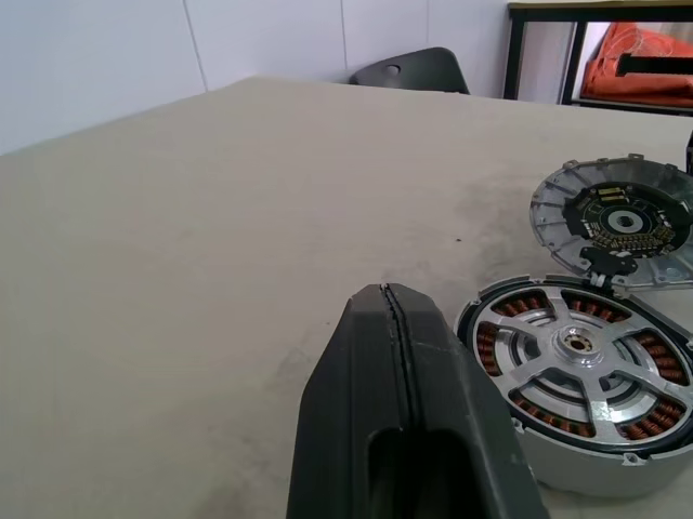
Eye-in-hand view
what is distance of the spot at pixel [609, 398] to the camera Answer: 5.7 in.
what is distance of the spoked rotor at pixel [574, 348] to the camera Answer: 6.2 in.
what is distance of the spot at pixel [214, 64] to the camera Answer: 29.2 in.
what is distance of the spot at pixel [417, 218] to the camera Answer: 12.0 in.
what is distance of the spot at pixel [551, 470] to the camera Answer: 5.5 in.
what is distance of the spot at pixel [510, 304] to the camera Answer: 7.2 in.
